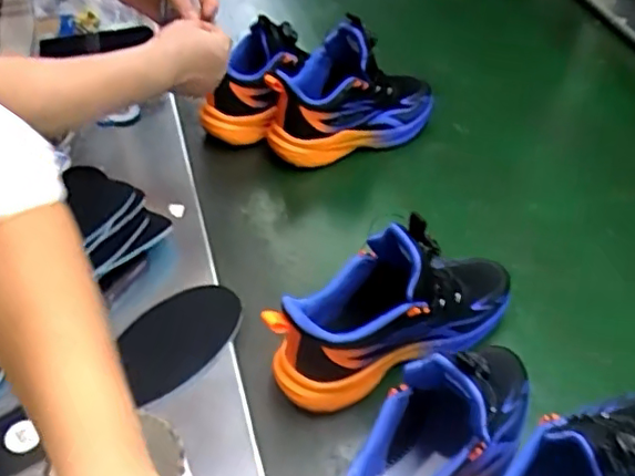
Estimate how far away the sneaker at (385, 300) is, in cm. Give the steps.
Opposite edges: (275, 383), (506, 269)
True size across the view ≈ 24.0 cm
Size in the image = √((506 - 275)² + (383 - 269)²) = 258 px
Focal length ≈ 630 px
Distance from the camera = focal length · true size / size in the image = 630 · 24.0 / 258 = 58.6 cm
